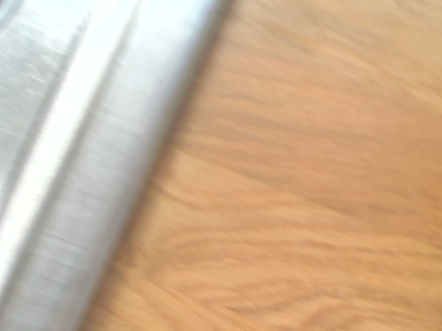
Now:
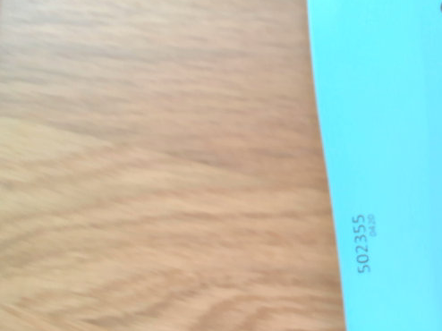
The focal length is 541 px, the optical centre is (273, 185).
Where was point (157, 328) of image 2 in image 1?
[280, 320]
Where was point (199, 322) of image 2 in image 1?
[310, 320]
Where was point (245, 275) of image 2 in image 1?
[347, 292]
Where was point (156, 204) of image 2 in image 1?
[293, 233]
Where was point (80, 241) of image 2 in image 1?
[236, 251]
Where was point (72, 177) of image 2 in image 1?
[238, 205]
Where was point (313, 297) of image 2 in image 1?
[391, 314]
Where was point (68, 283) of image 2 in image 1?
[222, 279]
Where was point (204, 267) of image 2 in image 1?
[319, 282]
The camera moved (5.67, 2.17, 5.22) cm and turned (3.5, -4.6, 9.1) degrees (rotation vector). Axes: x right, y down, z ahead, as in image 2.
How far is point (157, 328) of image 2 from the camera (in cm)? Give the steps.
Match in image 1: (280, 320)
Lens distortion: small
With the camera's turn undone = (280, 320) rotated by (-3.5, 4.6, -9.1) degrees = (348, 350)
Disparity in x = 348 - 157 = 191 px
Pixels from centre = 348 - 273 = 75 px
Depth = (focal length · move right - pixels from centre · move ahead) / disparity = (541 · 5.67 - 75 · 5.22) / 191 = (3067.47 - 391.5) / 191 = 2675.97 / 191 = 14.0 cm
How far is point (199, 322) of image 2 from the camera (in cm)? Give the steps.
Match in image 1: (310, 320)
Lens distortion: small
With the camera's turn undone = (310, 320) rotated by (-3.5, 4.6, -9.1) degrees = (379, 346)
Disparity in x = 379 - 199 = 180 px
Pixels from centre = 379 - 273 = 106 px
Depth = (focal length · move right - pixels from centre · move ahead) / disparity = (541 · 5.67 - 106 · 5.22) / 180 = (3067.47 - 553.32) / 180 = 2514.15 / 180 = 14.0 cm
